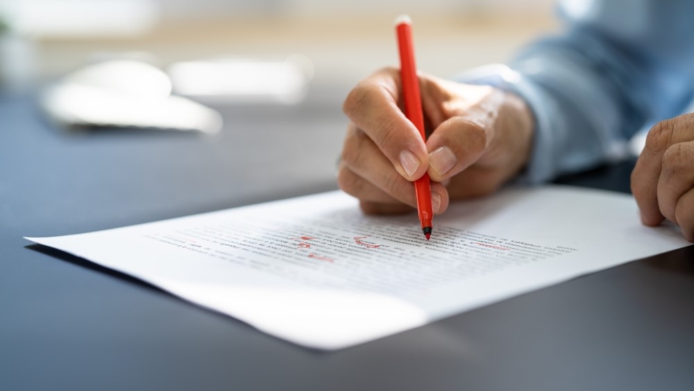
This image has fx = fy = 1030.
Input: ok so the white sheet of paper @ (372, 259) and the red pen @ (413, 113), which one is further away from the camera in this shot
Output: The red pen
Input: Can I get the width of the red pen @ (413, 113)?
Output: Around 0.4 in
